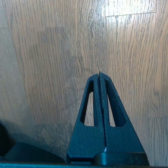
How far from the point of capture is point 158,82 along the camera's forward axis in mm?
436

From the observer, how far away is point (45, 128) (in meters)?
0.50

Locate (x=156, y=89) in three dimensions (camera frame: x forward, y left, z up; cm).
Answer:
(44.4, -21.7, -1.7)

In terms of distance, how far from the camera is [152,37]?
394mm

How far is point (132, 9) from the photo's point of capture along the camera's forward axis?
0.37 metres

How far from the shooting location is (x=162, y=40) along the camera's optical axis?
396 millimetres

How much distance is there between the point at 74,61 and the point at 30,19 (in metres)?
0.15

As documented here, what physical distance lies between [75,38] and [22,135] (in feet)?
1.22

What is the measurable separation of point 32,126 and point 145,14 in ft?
1.54

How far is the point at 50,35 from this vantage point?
0.39m

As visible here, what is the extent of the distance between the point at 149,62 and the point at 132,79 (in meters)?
0.07

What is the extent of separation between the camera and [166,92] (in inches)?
17.55

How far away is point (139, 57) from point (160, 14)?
0.12m

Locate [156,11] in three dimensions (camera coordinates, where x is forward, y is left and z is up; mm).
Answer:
(372, -182, 184)

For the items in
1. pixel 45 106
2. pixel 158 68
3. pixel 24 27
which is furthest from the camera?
pixel 45 106

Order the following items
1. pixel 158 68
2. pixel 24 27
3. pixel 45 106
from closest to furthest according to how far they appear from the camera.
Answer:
1. pixel 24 27
2. pixel 158 68
3. pixel 45 106

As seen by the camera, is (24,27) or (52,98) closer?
(24,27)

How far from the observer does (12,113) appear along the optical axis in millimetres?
481

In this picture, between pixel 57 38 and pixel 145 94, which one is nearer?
pixel 57 38

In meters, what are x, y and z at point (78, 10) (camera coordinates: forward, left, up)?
(0.370, 0.015, 0.183)

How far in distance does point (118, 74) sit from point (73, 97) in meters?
0.15

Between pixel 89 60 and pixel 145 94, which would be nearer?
pixel 89 60

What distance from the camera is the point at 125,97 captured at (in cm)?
45.5
